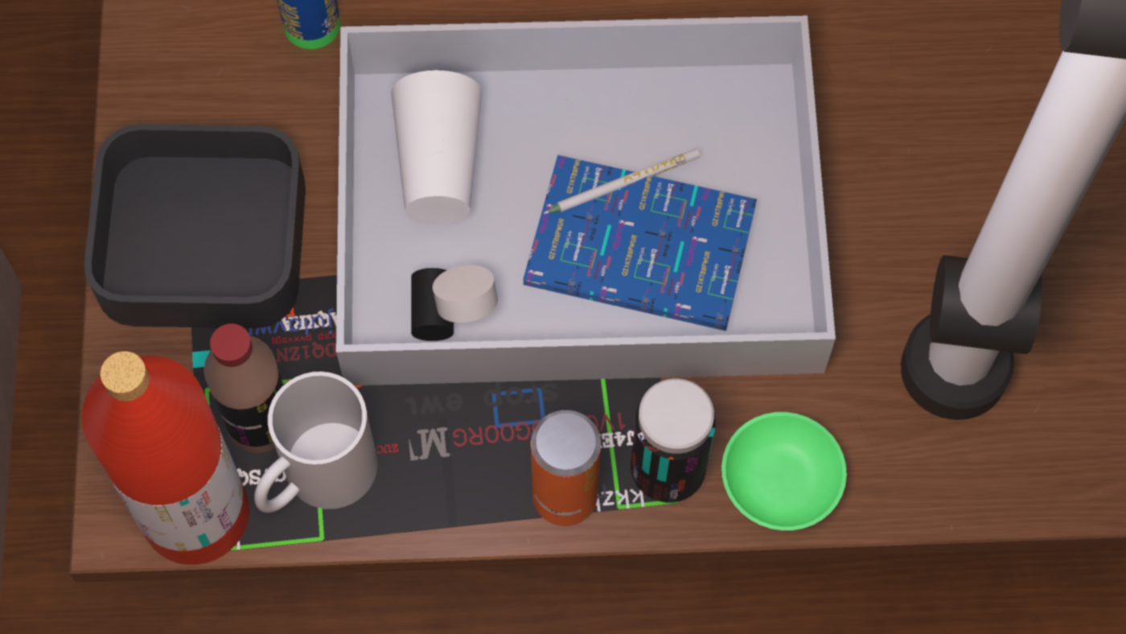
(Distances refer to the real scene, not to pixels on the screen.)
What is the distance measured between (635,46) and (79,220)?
3.161 ft

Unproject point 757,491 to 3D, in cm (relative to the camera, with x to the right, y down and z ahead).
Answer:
(15.8, 14.2, 171.2)

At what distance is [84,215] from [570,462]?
1.143 metres

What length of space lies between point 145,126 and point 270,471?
0.351m

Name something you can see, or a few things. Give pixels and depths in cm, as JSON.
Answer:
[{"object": "cylinder", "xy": [465, 294], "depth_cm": 170.4}, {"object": "jar", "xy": [672, 440], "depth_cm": 159.1}]

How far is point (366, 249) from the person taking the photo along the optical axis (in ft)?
5.891

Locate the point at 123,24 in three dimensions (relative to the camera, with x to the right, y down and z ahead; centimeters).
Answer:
(-39.4, -26.2, 188.6)

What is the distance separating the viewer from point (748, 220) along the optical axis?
179.3cm

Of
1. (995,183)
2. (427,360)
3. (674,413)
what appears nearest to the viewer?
(674,413)

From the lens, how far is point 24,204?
2543 mm

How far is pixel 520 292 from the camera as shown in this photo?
178.0cm

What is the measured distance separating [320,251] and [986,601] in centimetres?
95.6

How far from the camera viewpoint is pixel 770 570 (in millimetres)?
2367

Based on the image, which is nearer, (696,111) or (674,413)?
(674,413)

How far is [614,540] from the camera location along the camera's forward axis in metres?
1.699

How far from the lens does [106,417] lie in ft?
4.763

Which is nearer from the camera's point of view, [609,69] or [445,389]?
[445,389]

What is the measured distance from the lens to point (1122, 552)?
2377 mm
